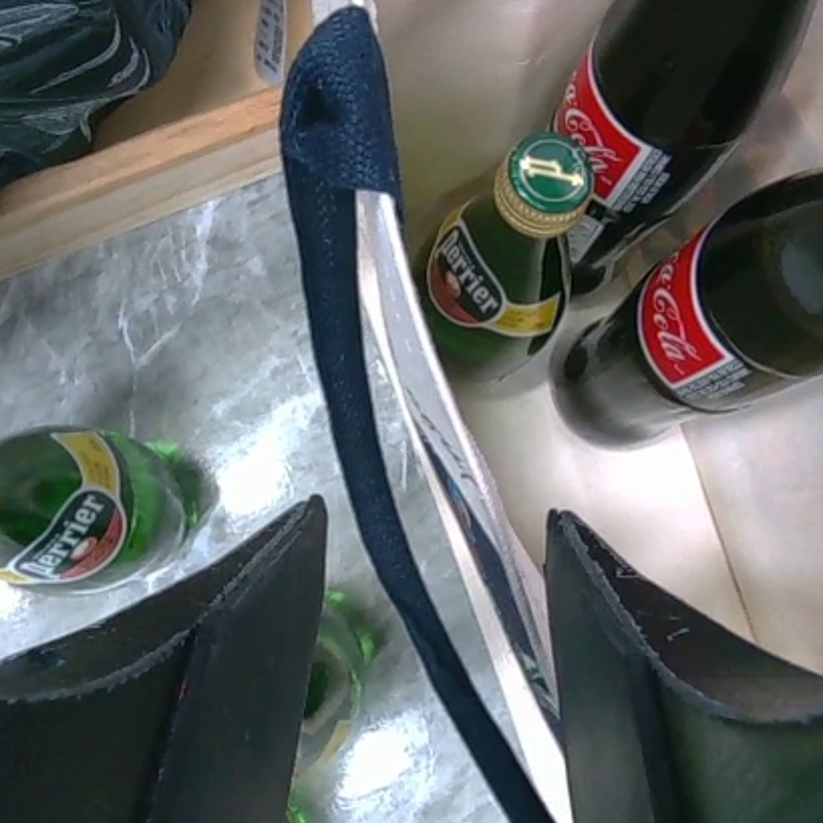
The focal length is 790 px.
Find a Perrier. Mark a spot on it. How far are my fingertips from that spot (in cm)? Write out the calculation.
Where the fingertips would meet: pixel (434, 525), depth ≈ 14.9 cm
Perrier: pixel (59, 508), depth ≈ 24.6 cm
Ahead = object depth - fingertip depth = 24.6 - 14.9 = 9.7 cm
Right of the fingertips ≈ -12.2 cm
Down from the fingertips ≈ 0.6 cm
Total distance = √(ahead² + right² + down²) = √(9.7² + (-12.2)² + 0.6²) = 15.6 cm
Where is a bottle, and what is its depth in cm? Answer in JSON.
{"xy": [703, 29], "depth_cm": 21.1}
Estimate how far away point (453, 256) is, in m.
0.285
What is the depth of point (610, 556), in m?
0.115
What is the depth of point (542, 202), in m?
0.225
